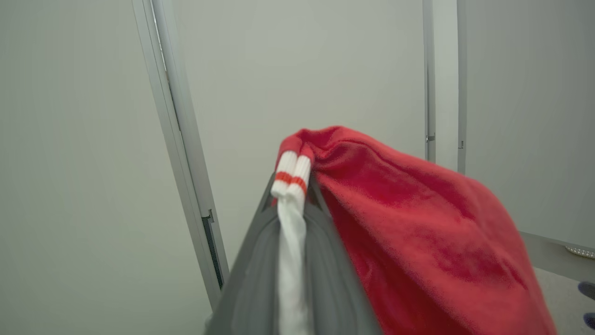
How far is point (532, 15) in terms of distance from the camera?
1.987 ft

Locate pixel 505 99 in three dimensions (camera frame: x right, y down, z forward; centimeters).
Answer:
(67.3, -20.5, 70.4)

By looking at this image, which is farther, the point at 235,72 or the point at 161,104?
the point at 235,72

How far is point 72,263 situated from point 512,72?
3.947 ft

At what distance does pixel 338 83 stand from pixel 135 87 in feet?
1.668

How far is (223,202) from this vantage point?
537 mm

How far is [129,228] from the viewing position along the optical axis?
1.419 feet

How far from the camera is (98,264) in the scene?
41.0cm

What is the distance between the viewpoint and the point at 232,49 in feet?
1.659

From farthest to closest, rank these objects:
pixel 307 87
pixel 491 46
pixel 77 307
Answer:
pixel 491 46 > pixel 307 87 > pixel 77 307

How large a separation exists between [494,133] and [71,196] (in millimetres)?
1135

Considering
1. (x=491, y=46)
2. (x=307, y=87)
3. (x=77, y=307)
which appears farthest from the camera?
(x=491, y=46)

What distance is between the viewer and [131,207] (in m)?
0.432

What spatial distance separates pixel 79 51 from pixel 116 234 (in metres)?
0.333

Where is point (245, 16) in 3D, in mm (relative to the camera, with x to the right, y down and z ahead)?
(-115, -335, 511)

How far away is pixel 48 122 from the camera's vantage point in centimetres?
35.6

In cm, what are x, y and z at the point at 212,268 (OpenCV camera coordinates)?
(-19.7, 24.8, 53.4)

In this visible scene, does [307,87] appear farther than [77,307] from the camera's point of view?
Yes

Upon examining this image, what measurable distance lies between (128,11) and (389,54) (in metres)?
0.743

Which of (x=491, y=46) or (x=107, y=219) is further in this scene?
(x=491, y=46)

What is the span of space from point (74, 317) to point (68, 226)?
0.175 m

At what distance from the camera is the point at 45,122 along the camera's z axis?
355 millimetres

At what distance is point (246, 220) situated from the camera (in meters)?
0.571
